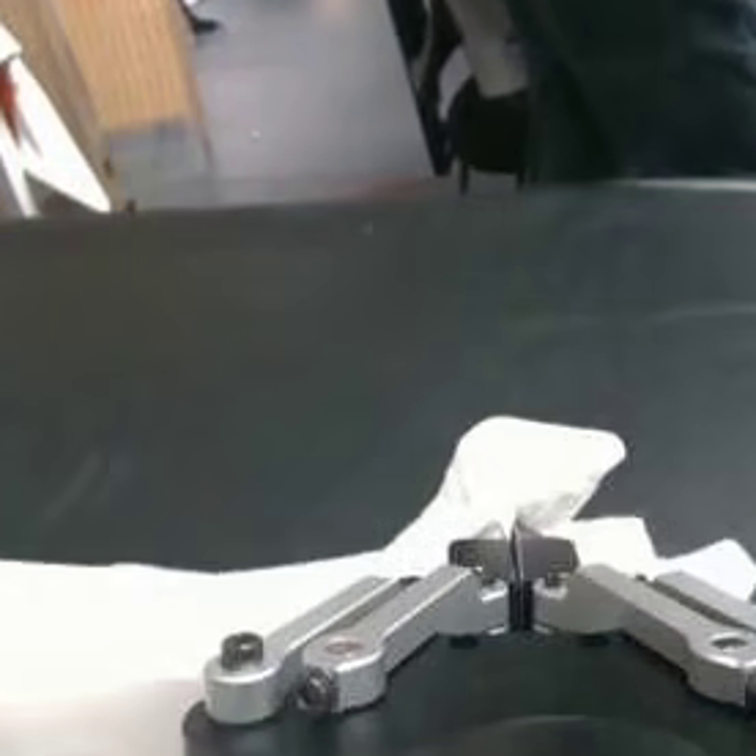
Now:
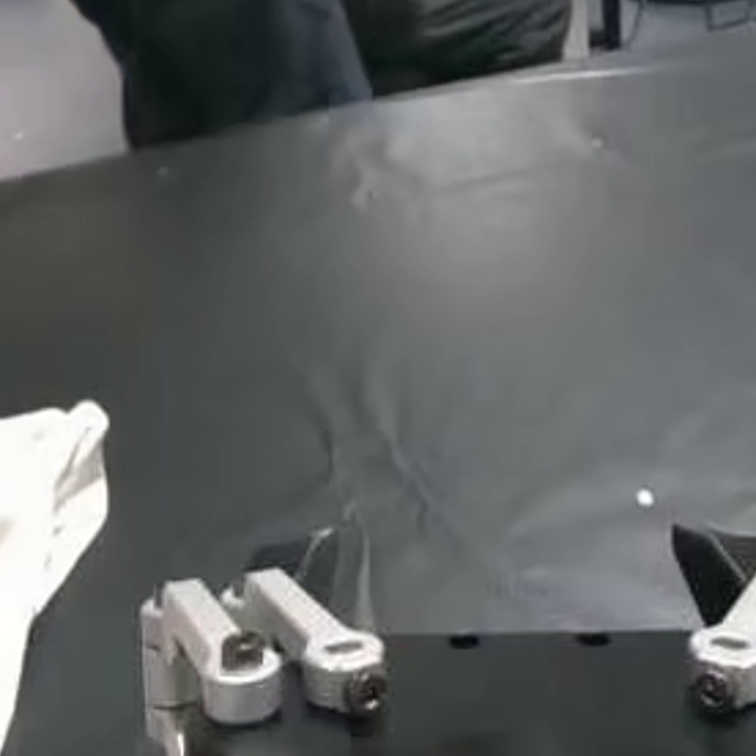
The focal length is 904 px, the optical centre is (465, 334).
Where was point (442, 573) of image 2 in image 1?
out of view
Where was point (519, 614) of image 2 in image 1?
out of view
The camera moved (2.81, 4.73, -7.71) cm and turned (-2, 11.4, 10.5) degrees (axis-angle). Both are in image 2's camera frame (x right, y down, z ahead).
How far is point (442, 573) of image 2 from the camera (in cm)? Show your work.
Match in image 1: out of view, so can't triangulate
Depth by eye ≈ 33.1 cm
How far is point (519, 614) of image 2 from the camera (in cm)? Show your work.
Match in image 1: out of view, so can't triangulate
Depth by eye ≈ 31.4 cm
